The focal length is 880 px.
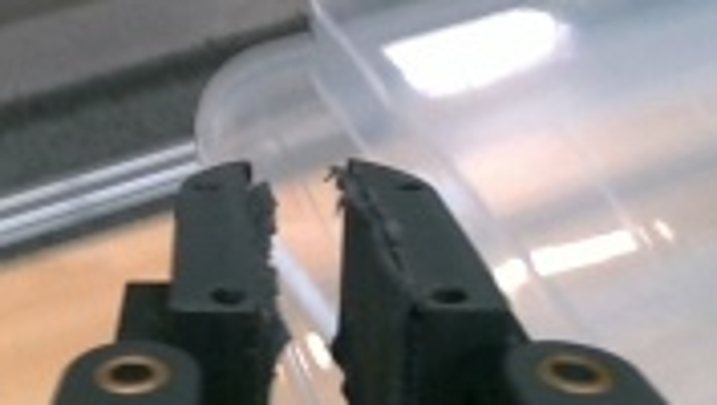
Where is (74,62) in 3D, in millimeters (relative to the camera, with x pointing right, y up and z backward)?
(-470, 232, -1398)

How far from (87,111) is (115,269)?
1007 mm

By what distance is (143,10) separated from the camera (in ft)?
4.934

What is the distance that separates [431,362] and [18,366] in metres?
0.312

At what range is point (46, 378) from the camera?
0.346 metres

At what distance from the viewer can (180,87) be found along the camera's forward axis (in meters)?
1.380

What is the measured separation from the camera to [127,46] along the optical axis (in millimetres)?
1438

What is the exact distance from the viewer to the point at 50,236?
3.867 feet

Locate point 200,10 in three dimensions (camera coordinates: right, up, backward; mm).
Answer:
(-279, 338, -1513)

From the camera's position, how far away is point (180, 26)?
4.856 feet

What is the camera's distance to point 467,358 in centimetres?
7.9

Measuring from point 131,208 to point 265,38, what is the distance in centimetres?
41.5

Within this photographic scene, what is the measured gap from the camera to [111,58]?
1.414 meters
